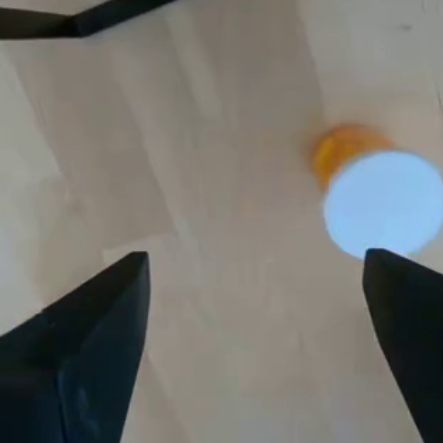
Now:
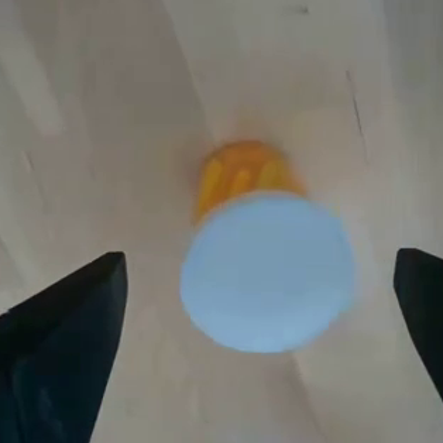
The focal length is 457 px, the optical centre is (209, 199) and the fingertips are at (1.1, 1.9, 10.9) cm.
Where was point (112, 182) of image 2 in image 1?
[248, 153]
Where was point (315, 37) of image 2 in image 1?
[413, 47]
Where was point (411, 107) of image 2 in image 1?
out of view
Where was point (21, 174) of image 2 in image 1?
[185, 146]
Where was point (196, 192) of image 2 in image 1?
[311, 161]
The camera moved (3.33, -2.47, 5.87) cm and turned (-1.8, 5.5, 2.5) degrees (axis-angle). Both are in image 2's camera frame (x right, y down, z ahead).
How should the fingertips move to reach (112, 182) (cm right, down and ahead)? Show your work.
Same point in image 1: (248, 153)
Lens distortion: small
Corrected for the turn = (248, 153) rotated by (1.8, -5.5, -2.5) degrees = (202, 138)
Shift in x = 202 - 112 = 90 px
Pixels from centre = 202 - 209 = -7 px
Depth = (focal length * move right - pixels from centre * move ahead) / shift = (457 * 3.33 - (-7) * 5.87) / 90 = (1521.81 - (-41.09)) / 90 = 1562.9 / 90 = 17.4 cm
Right of the camera = (x - centre x) * depth / focal length = (112 - 209) * 17.4 / 457 = -3.7 cm
Down from the camera = (y - centre y) * depth / focal length = (182 - 199) * 17.4 / 457 = -0.6 cm
Offset = (right, down, depth) - fingertips = (-3.7, -0.6, 17.4) - (1.1, 1.9, 10.9) = (-4.8, -2.5, 6.5) cm
Between the fingers? no
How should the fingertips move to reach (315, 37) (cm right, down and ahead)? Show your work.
Same point in image 1: (413, 47)
Lens distortion: small
Corrected for the turn = (413, 47) rotated by (1.8, -5.5, -2.5) degrees = (357, 29)
Shift in x = 357 - 315 = 42 px
Pixels from centre = 357 - 209 = 148 px
Depth = (focal length * move right - pixels from centre * move ahead) / shift = (457 * 3.33 - 148 * 5.87) / 42 = (1521.81 - 868.76) / 42 = 653.05 / 42 = 15.5 cm
Right of the camera = (x - centre x) * depth / focal length = (315 - 209) * 15.5 / 457 = 3.6 cm
Down from the camera = (y - centre y) * depth / focal length = (37 - 199) * 15.5 / 457 = -5.5 cm
Offset = (right, down, depth) - fingertips = (3.6, -5.5, 15.5) - (1.1, 1.9, 10.9) = (2.5, -7.4, 4.6) cm
Between the fingers? no
